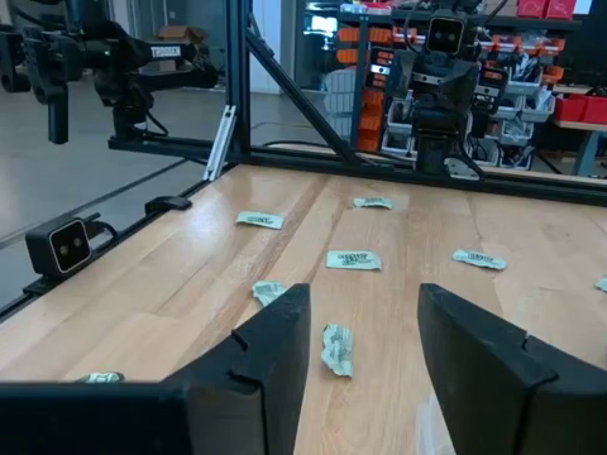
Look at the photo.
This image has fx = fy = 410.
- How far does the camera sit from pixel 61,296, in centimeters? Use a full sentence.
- From the viewpoint of this photo, pixel 61,296 is 38.4 centimeters away.
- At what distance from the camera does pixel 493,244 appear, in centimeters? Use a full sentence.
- Relative to the camera, pixel 493,244 sits at a depth of 51.6 centimeters.
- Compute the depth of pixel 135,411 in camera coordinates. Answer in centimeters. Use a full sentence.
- The distance between the lens and pixel 135,411 is 3.5 centimeters.
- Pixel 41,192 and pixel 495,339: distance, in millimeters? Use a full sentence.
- The straight-line distance between pixel 41,192 and pixel 495,339 is 2993 millimeters.
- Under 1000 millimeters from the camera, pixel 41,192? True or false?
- false
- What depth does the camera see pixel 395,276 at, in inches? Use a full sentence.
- Pixel 395,276 sits 17.2 inches from the camera.
